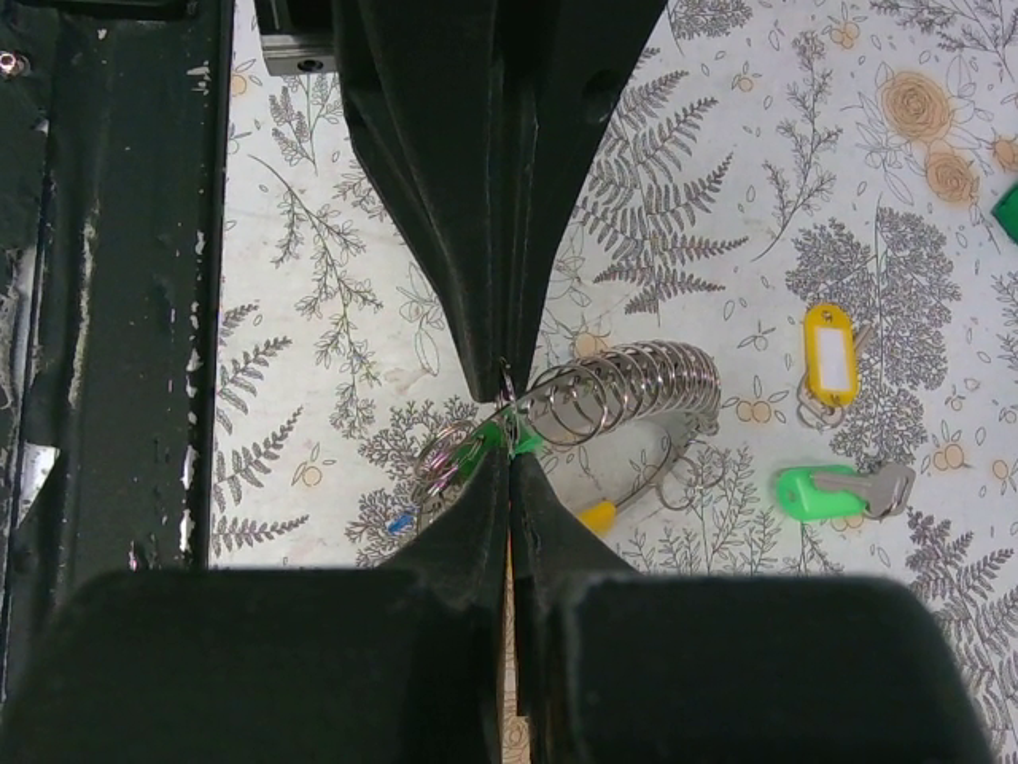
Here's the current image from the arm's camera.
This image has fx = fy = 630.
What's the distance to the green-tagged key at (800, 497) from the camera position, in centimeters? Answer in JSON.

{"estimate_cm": 26}

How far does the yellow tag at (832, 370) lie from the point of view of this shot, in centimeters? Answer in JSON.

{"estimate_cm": 28}

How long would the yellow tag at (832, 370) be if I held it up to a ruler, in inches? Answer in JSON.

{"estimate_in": 2}

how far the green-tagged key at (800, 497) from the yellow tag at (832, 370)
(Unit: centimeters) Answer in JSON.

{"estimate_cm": 6}

